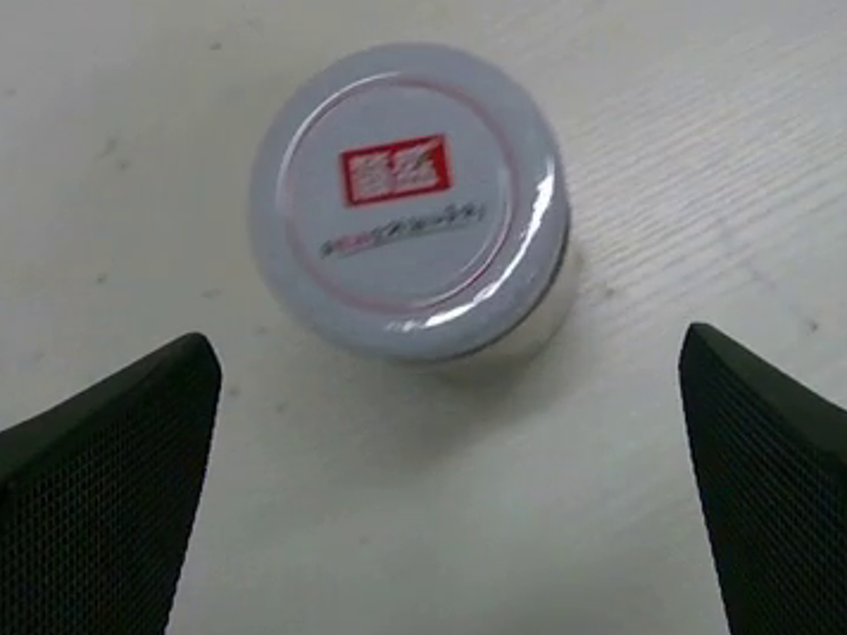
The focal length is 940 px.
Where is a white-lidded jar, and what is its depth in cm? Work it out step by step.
Position in the image: (408, 174)
Endpoints: (251, 204), (567, 204)
Span in the image = 567 - 251 = 316 px
Actual span ~ 6.2 cm
Distance = focal length * actual span / span in the image = 940 * 6.2 / 316 = 18.4 cm
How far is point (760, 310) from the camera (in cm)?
26.0
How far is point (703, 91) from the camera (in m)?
0.274
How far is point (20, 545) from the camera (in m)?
0.086
